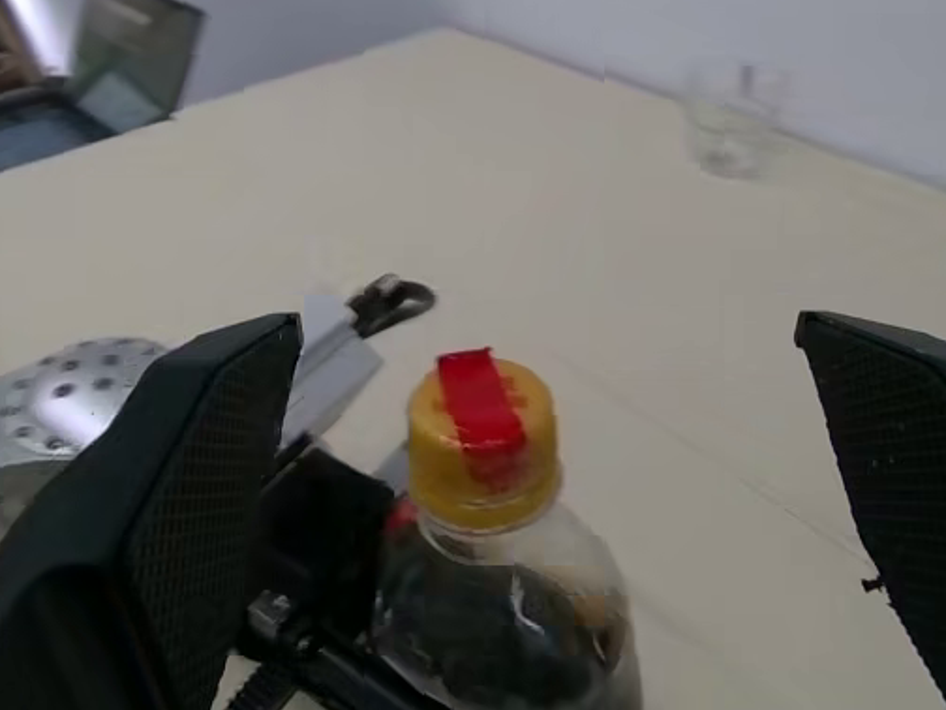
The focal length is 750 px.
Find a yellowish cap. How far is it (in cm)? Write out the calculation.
Pixel: (481, 436)
Endpoints: (485, 350), (485, 530)
Apparent size = 530 - 350 = 180 px
True size ≈ 3.2 cm
Distance = focal length * true size / apparent size = 750 * 3.2 / 180 = 13.3 cm
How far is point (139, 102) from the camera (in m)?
1.011
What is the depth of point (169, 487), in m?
0.063
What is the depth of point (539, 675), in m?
0.138
